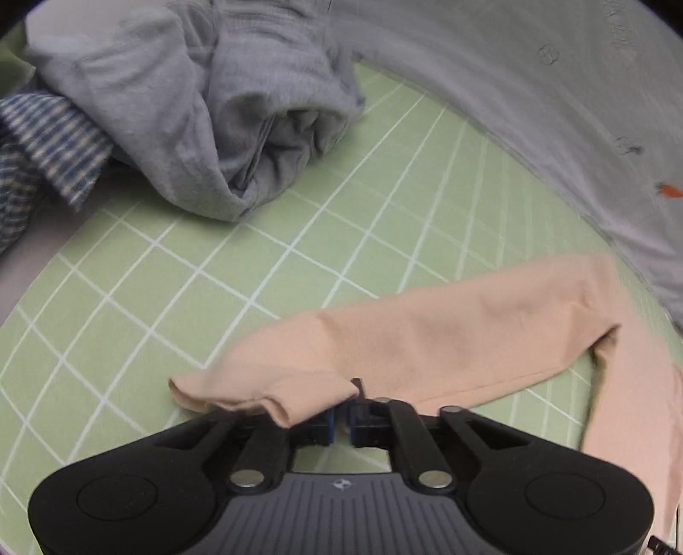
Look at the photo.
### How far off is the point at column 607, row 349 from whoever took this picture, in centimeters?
25.3cm

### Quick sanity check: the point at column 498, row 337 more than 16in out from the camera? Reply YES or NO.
NO

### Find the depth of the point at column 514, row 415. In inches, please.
7.8in

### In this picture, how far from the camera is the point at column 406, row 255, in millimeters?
236mm

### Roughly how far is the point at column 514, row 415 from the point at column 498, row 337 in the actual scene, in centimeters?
6.0cm

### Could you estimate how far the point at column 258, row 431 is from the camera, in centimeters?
8.1cm

